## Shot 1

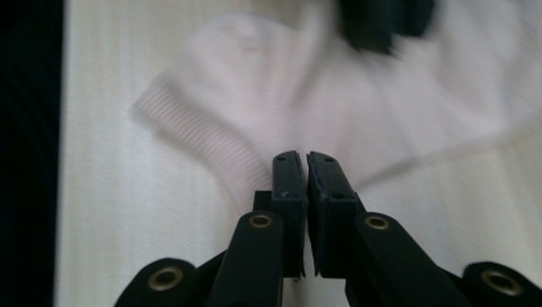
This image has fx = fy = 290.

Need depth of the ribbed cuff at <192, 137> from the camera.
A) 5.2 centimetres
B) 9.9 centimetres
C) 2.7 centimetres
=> B) 9.9 centimetres
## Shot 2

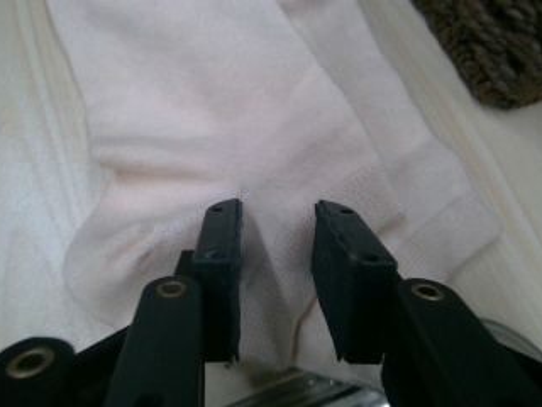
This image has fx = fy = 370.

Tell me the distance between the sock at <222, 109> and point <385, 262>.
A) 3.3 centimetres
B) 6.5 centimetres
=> B) 6.5 centimetres
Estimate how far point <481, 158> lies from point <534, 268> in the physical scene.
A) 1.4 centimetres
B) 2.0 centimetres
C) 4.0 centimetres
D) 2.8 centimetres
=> C) 4.0 centimetres
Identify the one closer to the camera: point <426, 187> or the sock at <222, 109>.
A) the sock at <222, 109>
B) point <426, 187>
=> A) the sock at <222, 109>
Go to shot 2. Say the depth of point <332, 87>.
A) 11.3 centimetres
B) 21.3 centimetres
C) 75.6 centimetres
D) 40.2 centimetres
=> A) 11.3 centimetres
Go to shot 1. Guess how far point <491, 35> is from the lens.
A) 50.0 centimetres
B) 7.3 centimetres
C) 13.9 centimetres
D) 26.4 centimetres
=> C) 13.9 centimetres
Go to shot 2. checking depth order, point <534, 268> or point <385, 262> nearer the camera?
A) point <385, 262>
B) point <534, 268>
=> A) point <385, 262>
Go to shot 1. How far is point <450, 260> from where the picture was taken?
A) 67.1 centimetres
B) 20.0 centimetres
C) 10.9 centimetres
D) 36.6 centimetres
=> C) 10.9 centimetres
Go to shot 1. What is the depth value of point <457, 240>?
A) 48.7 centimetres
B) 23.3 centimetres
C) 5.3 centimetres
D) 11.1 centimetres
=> D) 11.1 centimetres
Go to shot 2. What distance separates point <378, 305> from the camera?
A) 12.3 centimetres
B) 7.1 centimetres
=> B) 7.1 centimetres
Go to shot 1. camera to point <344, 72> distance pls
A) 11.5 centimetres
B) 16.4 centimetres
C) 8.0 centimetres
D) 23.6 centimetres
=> A) 11.5 centimetres
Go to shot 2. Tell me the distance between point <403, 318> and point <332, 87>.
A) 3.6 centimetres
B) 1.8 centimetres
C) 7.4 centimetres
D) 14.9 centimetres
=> C) 7.4 centimetres
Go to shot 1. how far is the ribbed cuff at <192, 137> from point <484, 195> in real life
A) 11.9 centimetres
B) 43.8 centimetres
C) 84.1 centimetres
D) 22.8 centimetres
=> A) 11.9 centimetres
